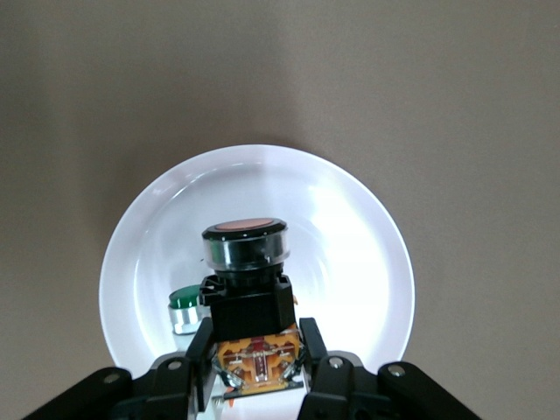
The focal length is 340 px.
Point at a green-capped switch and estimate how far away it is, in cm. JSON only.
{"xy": [185, 308], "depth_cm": 18.5}
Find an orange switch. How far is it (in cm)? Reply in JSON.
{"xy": [247, 289], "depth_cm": 13.0}
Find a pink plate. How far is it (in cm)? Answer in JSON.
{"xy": [350, 236], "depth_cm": 20.7}
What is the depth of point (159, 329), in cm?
21.0
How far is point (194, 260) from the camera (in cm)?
20.9
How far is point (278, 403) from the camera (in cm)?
21.9
